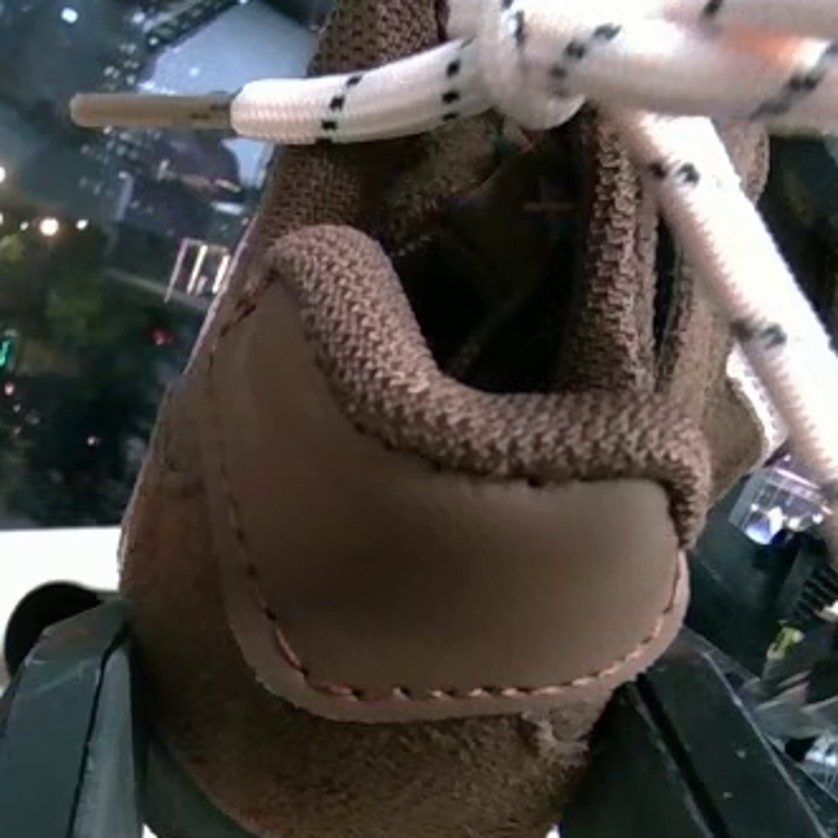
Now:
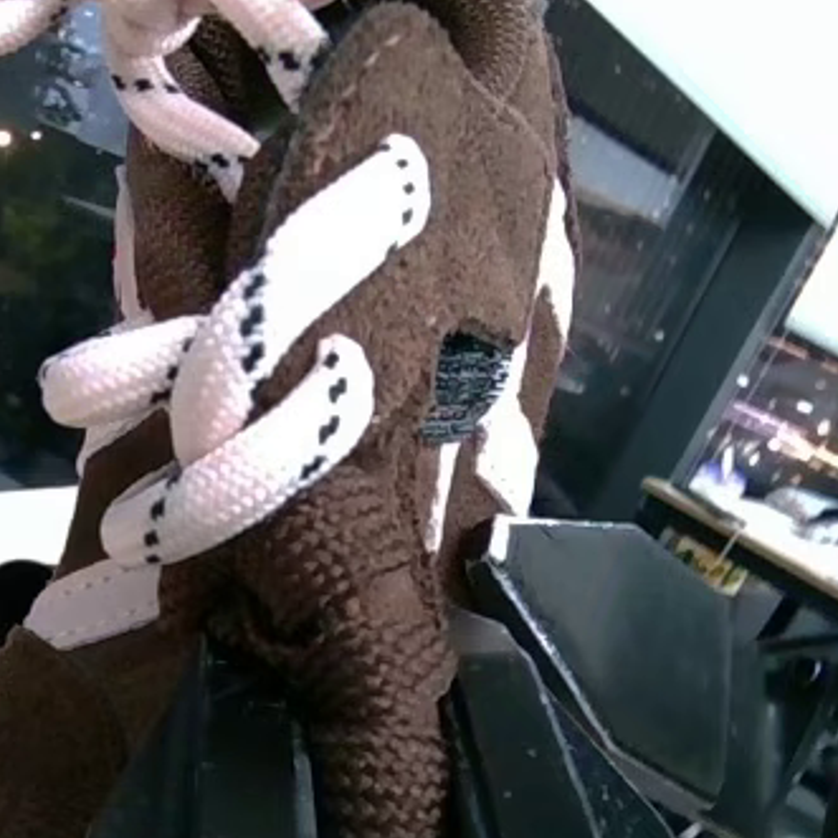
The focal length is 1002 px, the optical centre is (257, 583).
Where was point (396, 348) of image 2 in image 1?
moved
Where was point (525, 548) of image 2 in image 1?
moved
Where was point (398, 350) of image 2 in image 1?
moved
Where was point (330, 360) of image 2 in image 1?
moved
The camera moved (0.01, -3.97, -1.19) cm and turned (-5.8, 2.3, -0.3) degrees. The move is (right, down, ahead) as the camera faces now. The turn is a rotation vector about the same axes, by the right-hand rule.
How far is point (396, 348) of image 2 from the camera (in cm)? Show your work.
In image 1: it moved, so can't triangulate
Estimated depth ~ 7.2 cm
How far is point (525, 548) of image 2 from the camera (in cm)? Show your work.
In image 1: it moved, so can't triangulate
Estimated depth ~ 11.5 cm
